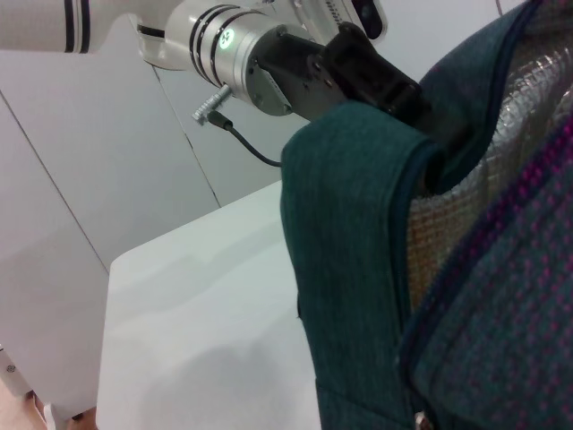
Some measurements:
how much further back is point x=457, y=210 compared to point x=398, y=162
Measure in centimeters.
4.2

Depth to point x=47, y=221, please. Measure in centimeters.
145.4

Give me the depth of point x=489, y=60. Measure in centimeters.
24.0

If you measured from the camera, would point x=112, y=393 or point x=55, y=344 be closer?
point x=112, y=393

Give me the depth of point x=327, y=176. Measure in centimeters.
20.7

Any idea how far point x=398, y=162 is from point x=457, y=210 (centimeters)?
5.6

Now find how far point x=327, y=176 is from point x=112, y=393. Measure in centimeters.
31.3

